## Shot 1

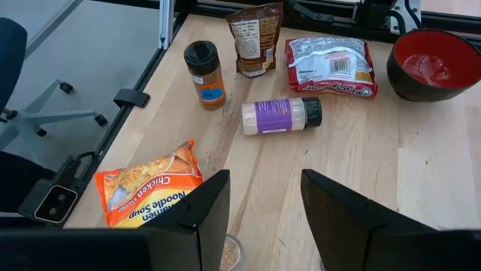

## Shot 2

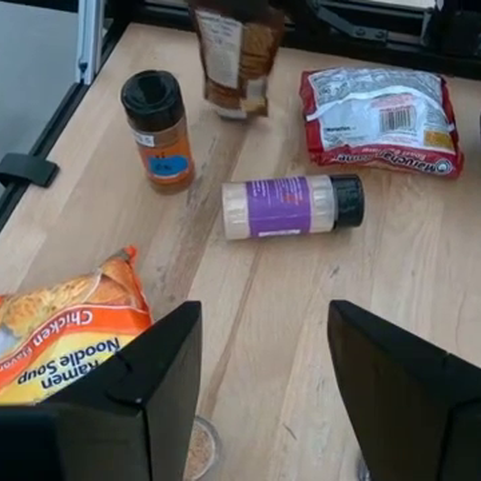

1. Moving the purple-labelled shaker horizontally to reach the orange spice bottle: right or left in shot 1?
left
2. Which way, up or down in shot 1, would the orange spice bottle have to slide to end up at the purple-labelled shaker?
down
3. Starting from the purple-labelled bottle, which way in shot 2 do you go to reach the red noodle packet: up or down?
up
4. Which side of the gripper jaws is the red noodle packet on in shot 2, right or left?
right
